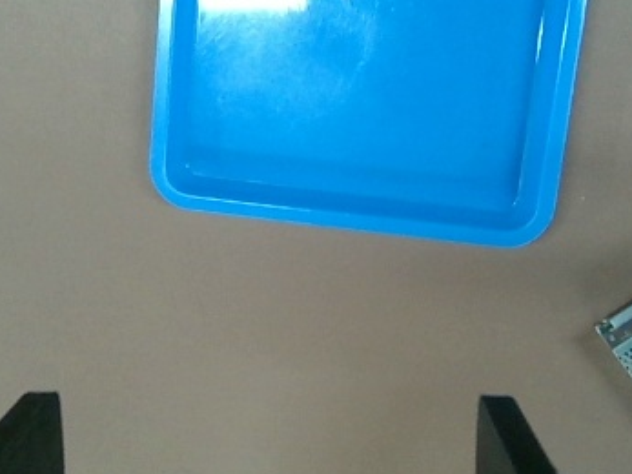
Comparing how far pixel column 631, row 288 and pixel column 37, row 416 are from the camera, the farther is pixel column 631, row 288.
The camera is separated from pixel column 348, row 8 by 56.9 cm.
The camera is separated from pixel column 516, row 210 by 58.9 cm.
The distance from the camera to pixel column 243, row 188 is 60.4 cm.
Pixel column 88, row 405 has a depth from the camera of 68.2 cm.
